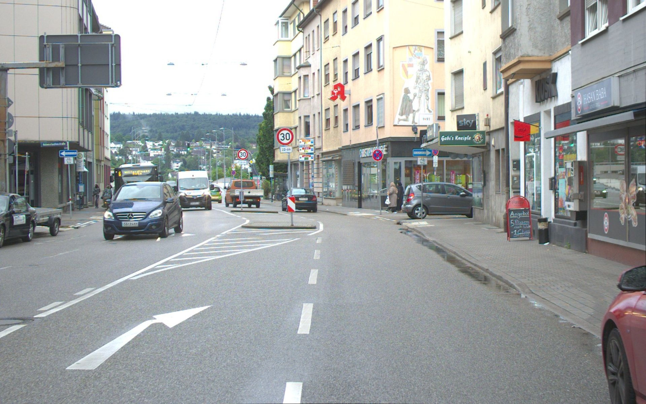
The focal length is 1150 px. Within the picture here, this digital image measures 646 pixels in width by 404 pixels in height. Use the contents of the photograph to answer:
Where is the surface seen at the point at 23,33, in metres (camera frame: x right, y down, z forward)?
(-13.99, -7.67, 54.23)

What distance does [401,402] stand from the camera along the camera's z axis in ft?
26.8

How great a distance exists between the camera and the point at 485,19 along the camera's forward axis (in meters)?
40.6

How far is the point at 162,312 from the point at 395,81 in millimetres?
48427

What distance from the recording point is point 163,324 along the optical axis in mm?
12368

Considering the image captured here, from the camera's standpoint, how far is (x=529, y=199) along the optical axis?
1130 inches

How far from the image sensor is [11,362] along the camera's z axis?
32.2ft

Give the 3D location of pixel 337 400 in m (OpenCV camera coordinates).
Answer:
(0.12, 1.43, 8.21)

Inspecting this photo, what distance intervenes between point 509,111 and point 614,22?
1501cm

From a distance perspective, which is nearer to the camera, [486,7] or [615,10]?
[615,10]

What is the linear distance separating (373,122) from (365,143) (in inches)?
79.2

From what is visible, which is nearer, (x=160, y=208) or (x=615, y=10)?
(x=615, y=10)

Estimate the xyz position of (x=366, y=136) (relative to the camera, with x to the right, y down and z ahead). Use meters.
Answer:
(2.76, -3.68, 69.99)

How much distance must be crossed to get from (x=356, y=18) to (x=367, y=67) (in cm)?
544

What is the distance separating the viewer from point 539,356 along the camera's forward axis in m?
10.3

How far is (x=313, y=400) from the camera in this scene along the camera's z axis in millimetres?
8247

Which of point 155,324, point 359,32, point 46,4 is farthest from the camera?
point 359,32

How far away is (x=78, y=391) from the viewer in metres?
8.55

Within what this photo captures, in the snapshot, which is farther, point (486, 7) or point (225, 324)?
point (486, 7)

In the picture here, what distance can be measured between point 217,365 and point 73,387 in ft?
4.97

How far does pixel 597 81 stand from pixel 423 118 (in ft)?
126

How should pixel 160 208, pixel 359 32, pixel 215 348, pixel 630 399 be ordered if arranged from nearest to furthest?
pixel 630 399, pixel 215 348, pixel 160 208, pixel 359 32

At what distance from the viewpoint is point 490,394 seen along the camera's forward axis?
8.55 m
